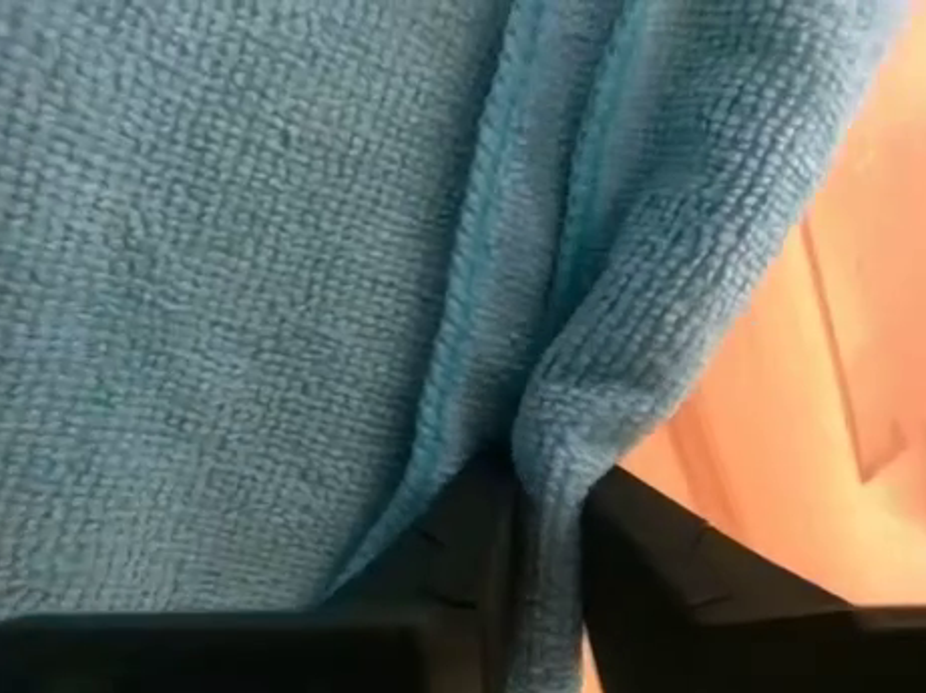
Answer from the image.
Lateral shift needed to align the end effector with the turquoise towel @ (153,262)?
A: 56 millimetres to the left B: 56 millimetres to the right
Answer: A: 56 millimetres to the left
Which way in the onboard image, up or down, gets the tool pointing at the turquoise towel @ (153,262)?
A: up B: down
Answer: A: up
